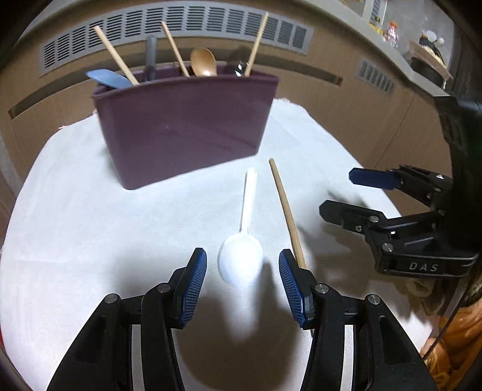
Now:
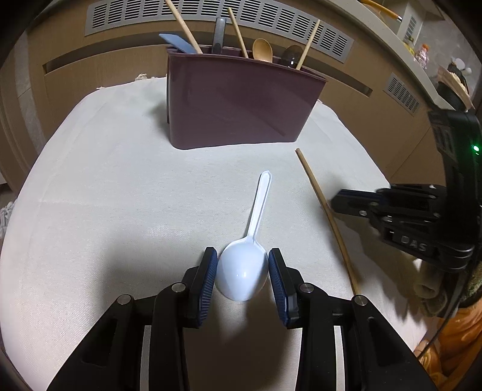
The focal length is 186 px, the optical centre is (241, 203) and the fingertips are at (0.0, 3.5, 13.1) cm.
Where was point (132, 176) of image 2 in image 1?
[86, 227]
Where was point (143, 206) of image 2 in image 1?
[97, 259]
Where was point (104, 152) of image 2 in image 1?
[62, 203]
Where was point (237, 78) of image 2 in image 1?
[175, 102]
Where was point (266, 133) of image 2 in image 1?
[219, 154]
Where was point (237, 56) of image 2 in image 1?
[172, 76]
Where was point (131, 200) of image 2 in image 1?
[87, 253]
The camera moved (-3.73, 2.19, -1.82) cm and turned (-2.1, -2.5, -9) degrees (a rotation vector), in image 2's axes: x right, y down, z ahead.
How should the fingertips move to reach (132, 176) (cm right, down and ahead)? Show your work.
Same point in image 1: (86, 227)
Lens distortion: too large to triangulate
Depth by eye ≈ 15.3 cm
Right of the camera ≈ -10.4 cm
Down from the camera ≈ -2.5 cm
From the fingertips = (right, down, depth) − fingertips = (-10.4, -2.5, 15.3) − (0.0, 3.5, 13.1) = (-10.4, -6.0, 2.2) cm
Between the fingers? no
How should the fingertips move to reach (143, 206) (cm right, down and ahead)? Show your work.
Same point in image 1: (97, 259)
Lens distortion: too large to triangulate
Depth by eye ≈ 13.9 cm
Right of the camera ≈ -8.2 cm
Down from the camera ≈ 0.3 cm
From the fingertips = (right, down, depth) − fingertips = (-8.2, 0.3, 13.9) − (0.0, 3.5, 13.1) = (-8.2, -3.2, 0.8) cm
Between the fingers? no
